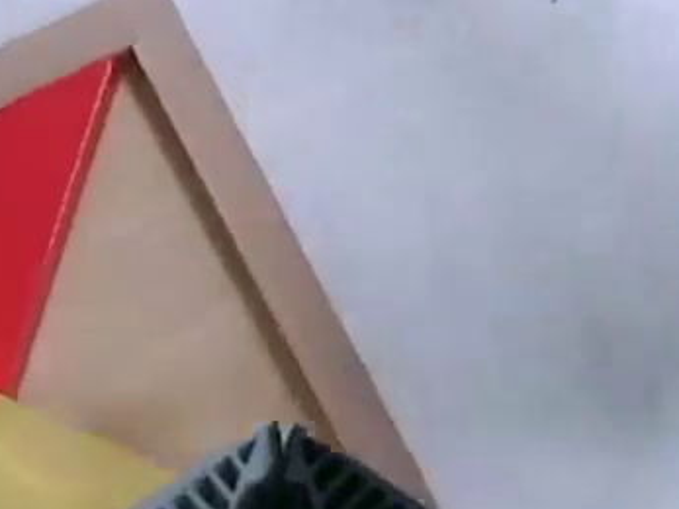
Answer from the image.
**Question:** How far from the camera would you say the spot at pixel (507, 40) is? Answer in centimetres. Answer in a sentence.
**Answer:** The range from the camera to the spot at pixel (507, 40) is 16.6 centimetres.

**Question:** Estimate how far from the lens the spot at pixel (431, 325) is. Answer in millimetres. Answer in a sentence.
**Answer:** Measured from the camera, the spot at pixel (431, 325) is 161 millimetres away.

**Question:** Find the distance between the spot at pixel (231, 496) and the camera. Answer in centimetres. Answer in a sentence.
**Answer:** The distance from the camera to the spot at pixel (231, 496) is 10.8 centimetres.

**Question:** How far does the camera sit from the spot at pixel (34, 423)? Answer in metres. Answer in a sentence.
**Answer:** The camera is separated from the spot at pixel (34, 423) by 0.146 metres.

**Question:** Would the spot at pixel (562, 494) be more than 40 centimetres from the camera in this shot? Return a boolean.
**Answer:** False

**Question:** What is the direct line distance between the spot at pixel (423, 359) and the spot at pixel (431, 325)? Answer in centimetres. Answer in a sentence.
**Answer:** As the crow flies, the spot at pixel (423, 359) to the spot at pixel (431, 325) is 0.6 centimetres.

